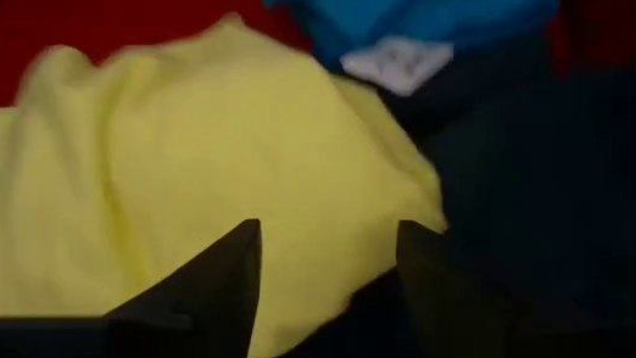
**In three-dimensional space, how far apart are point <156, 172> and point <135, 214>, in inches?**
I'd say 0.8 in.

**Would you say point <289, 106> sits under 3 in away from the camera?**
No.

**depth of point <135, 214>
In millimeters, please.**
165 mm or so.

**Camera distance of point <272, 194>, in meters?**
About 0.147 m from the camera.

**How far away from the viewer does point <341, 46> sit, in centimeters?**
Around 21.9 cm.

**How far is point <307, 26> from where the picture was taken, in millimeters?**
240 mm, roughly.

